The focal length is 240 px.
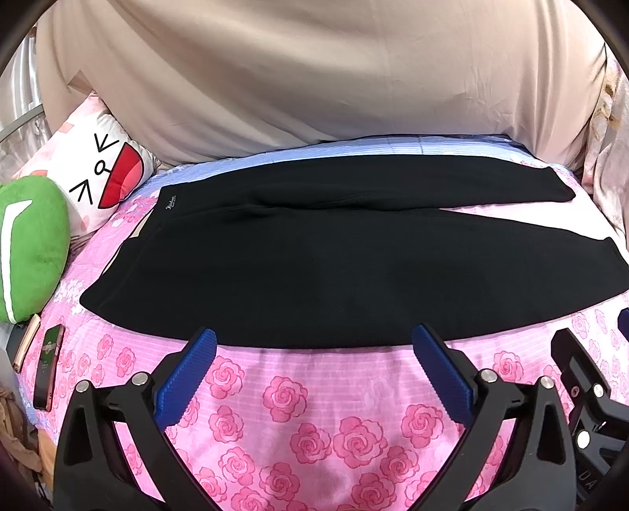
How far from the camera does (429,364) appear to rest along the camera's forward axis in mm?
88

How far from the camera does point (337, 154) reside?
1.441 ft

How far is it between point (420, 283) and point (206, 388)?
20.5 cm

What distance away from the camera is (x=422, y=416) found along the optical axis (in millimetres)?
129

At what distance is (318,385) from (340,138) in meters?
0.45

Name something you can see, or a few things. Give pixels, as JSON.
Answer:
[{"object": "plush green cushion", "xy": [30, 247]}, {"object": "white cartoon-face pillow", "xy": [94, 177]}]

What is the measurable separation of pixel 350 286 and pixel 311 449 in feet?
0.45

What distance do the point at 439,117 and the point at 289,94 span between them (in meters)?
0.28

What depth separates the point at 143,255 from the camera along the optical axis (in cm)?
27.1

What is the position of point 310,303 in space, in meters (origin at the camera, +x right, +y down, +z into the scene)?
(-0.002, 0.040, 0.203)

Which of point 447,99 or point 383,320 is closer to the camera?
point 383,320

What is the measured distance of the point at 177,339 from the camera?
200mm

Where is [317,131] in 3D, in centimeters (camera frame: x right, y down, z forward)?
(0.8, -24.8, 43.9)

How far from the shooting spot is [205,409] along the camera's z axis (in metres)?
0.15

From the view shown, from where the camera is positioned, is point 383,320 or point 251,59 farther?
point 251,59

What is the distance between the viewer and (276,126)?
0.43 meters

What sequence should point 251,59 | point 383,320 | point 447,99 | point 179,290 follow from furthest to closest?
point 447,99 > point 251,59 > point 179,290 > point 383,320

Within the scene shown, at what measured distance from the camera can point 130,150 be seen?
1.442 ft
